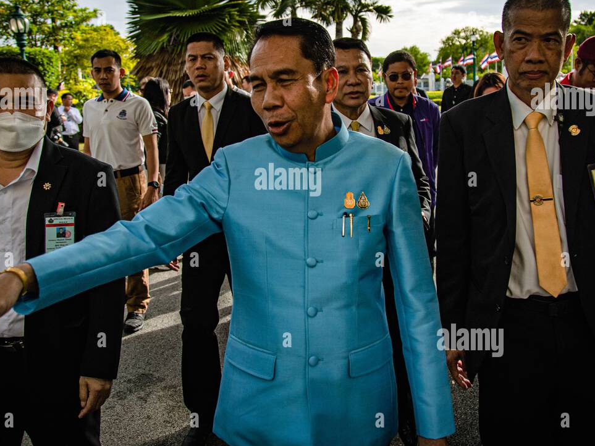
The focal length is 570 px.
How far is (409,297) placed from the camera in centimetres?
172

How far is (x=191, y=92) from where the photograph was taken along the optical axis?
28.2 feet

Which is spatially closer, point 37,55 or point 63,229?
point 63,229

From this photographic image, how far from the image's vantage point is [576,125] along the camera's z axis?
2368mm

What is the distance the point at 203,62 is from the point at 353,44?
3.70 ft

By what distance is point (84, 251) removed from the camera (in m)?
1.42

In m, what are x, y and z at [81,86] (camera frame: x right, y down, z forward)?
(-8.09, -5.12, 21.15)

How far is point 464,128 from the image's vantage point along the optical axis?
2482mm

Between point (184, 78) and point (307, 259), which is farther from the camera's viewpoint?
point (184, 78)

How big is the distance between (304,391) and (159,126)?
6.54 metres

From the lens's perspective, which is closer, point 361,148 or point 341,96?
point 361,148

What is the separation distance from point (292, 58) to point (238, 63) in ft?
32.9

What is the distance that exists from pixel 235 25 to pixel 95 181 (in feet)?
29.9

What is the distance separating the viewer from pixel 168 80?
10.6 metres

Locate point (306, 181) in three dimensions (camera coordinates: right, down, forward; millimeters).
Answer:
(28, -126, 1753)

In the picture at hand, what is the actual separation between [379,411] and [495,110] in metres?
1.39

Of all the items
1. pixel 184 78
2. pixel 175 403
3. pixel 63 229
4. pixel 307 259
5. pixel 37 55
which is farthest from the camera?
pixel 37 55

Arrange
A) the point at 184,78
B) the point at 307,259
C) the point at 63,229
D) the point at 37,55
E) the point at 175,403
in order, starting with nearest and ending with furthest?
the point at 307,259 → the point at 63,229 → the point at 175,403 → the point at 184,78 → the point at 37,55

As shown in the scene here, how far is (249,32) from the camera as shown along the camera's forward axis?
11.4m

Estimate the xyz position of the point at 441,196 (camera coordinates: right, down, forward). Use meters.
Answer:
(0.63, -0.11, 2.50)

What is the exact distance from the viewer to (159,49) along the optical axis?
10.7 metres

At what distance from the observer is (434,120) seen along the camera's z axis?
5.41 metres

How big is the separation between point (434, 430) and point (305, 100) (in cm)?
104
